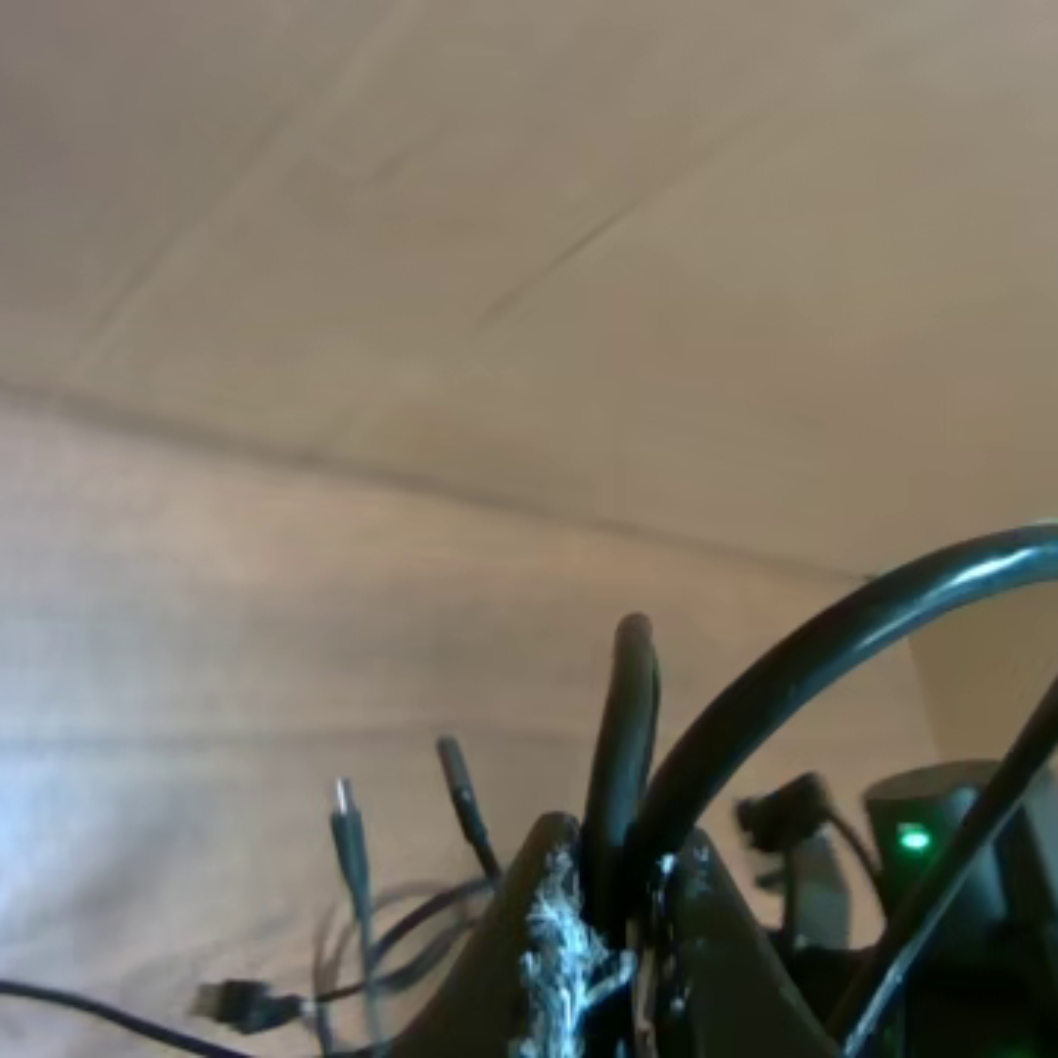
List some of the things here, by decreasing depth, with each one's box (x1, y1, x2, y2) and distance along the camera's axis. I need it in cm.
black USB cable: [438, 735, 503, 882], 57.6 cm
black USB cable: [329, 779, 388, 1058], 51.0 cm

